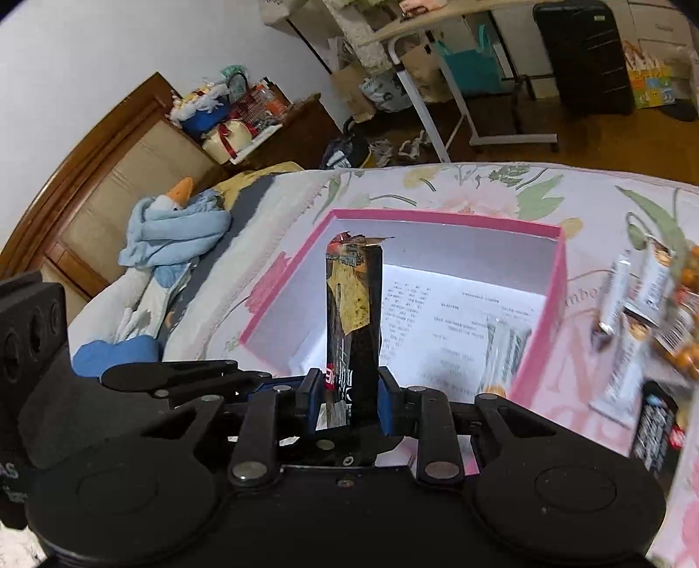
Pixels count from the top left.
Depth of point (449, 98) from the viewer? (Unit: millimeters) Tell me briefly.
The range from the camera to point (449, 98) is 1163mm.
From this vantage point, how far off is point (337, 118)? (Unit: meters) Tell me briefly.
The camera is separated from point (337, 118) by 1.642m.
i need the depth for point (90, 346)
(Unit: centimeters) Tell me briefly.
From the lens, point (90, 346) is about 68.7cm away.
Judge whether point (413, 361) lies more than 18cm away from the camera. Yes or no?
Yes.
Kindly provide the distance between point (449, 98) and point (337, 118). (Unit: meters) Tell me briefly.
Measured in 3D, the distance from point (449, 98) to point (337, 118) is 0.706m.
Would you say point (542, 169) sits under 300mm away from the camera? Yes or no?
No.
